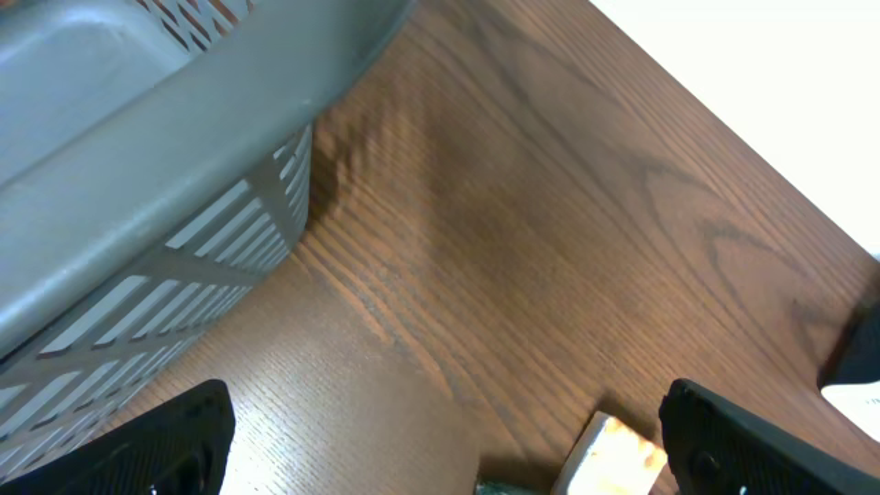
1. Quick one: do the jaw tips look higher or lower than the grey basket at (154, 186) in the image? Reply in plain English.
The jaw tips are lower in the image.
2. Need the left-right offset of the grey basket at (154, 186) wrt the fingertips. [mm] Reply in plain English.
Compared with the fingertips, the grey basket sits off to the side by 50 mm left.
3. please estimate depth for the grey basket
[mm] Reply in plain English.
Along the camera's viewing axis, the grey basket is 78 mm out.
